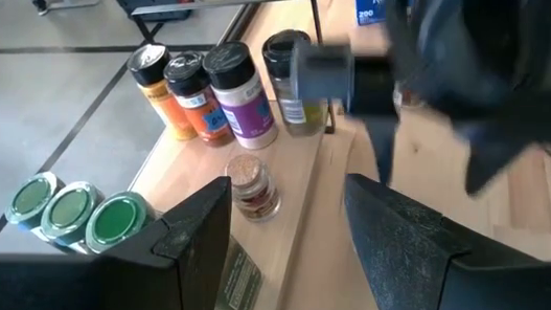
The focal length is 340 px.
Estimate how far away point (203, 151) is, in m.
0.385
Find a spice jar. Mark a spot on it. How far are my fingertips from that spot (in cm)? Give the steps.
Where the fingertips would meet: pixel (285, 189), depth ~ 11.0 cm
Spice jar: pixel (148, 60), depth ~ 33.9 cm
Ahead = object depth - fingertip depth = 33.9 - 11.0 = 22.9 cm
Right of the fingertips ~ -11.5 cm
Down from the fingertips ~ -8.9 cm
Straight-line distance = sqrt(ahead**2 + right**2 + down**2) = sqrt(22.9**2 + (-11.5)**2 + (-8.9)**2) = 27.1 cm
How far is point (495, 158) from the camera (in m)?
0.196
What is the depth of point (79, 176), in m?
1.679
